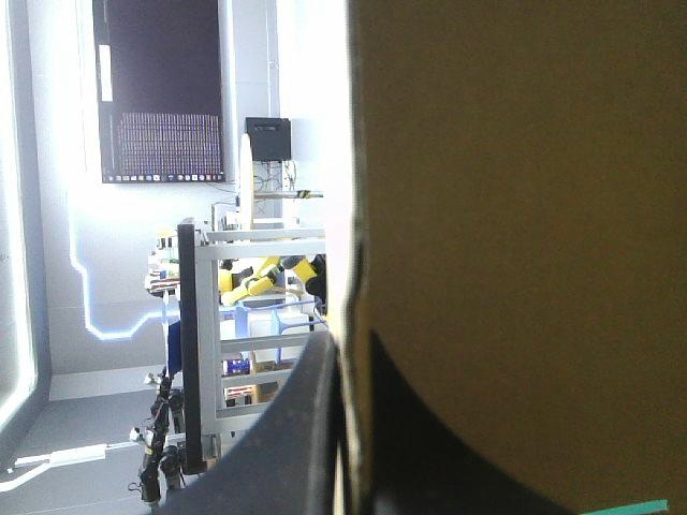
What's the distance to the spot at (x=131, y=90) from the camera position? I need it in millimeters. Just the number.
5963
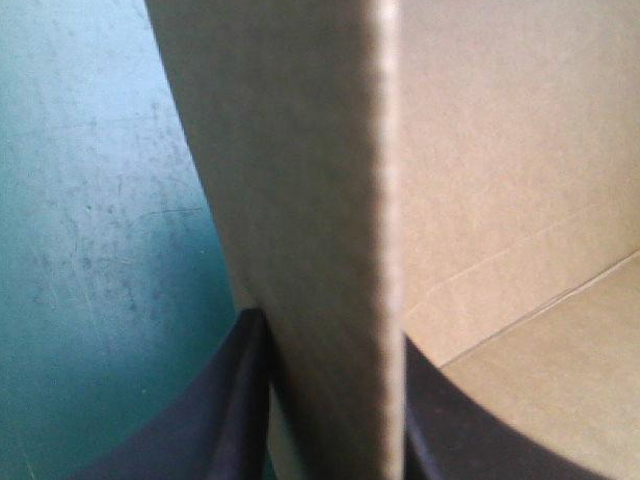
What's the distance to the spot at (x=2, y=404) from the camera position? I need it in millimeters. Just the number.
235
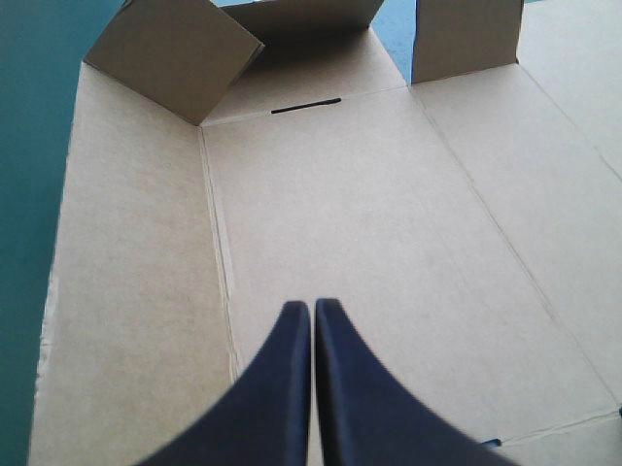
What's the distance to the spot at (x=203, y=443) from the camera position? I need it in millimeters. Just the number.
63
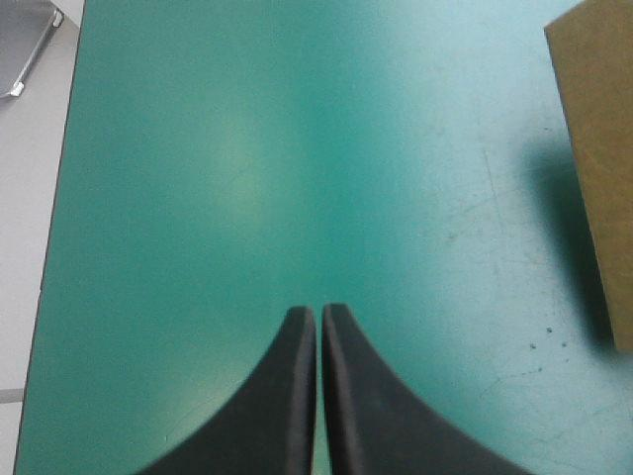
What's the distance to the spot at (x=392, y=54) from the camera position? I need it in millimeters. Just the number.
385
